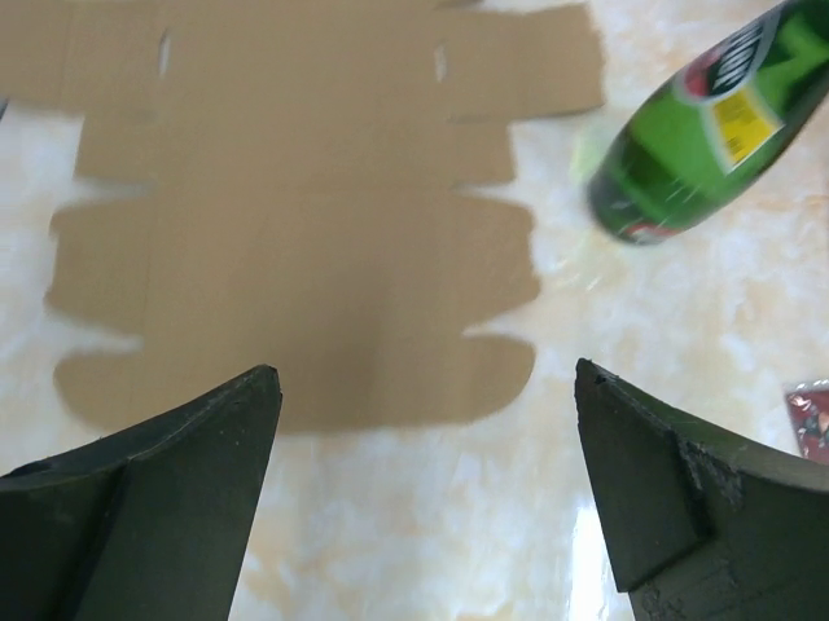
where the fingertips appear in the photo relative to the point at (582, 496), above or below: Above.
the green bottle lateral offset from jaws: Right 4.9 inches.
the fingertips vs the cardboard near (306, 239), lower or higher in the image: Lower.
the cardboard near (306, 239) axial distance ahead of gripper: 5.4 inches.
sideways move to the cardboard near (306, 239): Left 2.7 inches.
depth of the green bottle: 8.3 inches.
